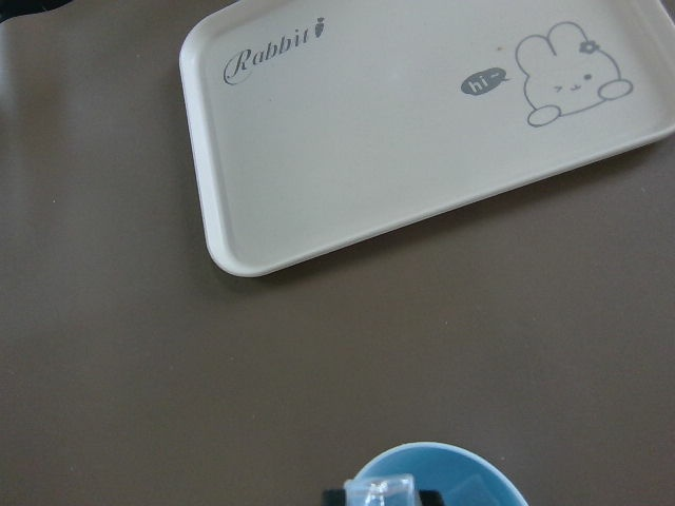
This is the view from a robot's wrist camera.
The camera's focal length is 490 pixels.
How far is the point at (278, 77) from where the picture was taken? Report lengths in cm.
Its depth is about 36.2 cm.
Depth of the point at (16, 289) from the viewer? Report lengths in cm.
Looks like 38.6 cm.
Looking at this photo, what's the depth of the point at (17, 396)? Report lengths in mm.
Somewhere near 357 mm.
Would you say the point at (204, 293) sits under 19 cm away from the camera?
No.
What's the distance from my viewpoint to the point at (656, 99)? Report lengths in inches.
Estimated at 10.8 in.
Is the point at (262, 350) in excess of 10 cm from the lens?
Yes.
